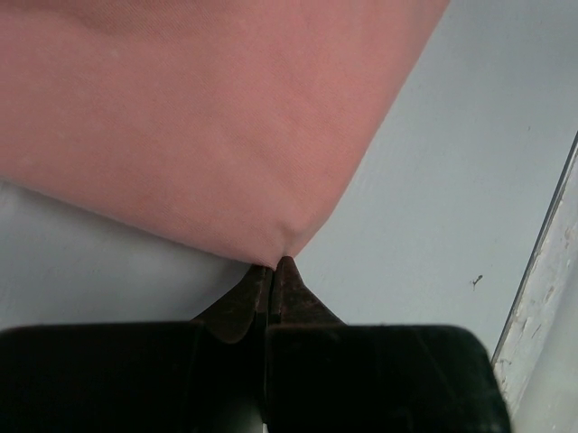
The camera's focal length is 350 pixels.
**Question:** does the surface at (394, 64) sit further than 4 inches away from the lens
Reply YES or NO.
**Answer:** YES.

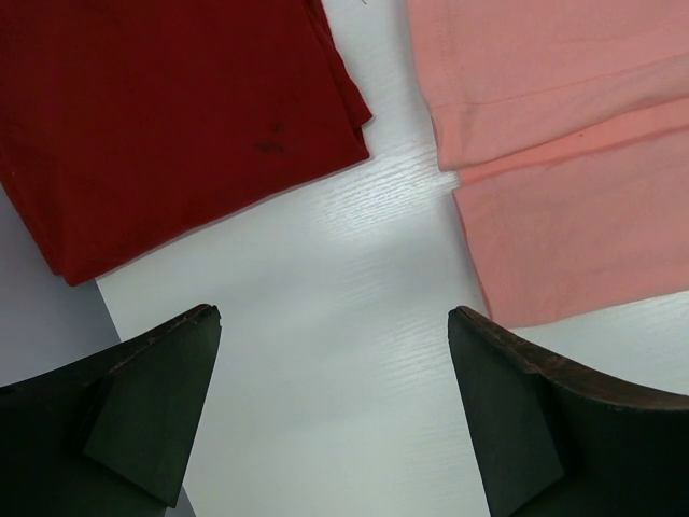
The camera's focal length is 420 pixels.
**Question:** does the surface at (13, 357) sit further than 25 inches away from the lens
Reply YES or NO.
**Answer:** NO.

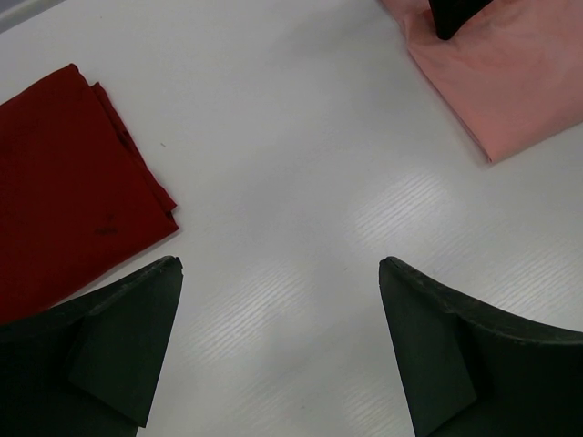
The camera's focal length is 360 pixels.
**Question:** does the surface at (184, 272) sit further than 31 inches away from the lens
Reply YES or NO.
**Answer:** NO.

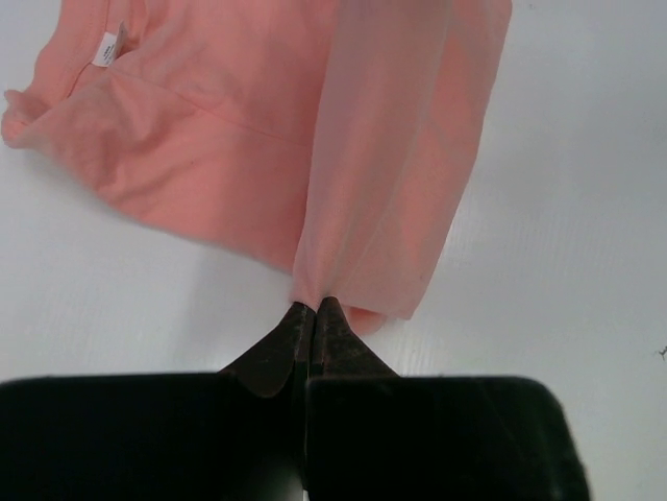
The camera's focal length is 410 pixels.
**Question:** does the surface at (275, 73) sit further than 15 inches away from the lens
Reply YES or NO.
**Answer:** NO.

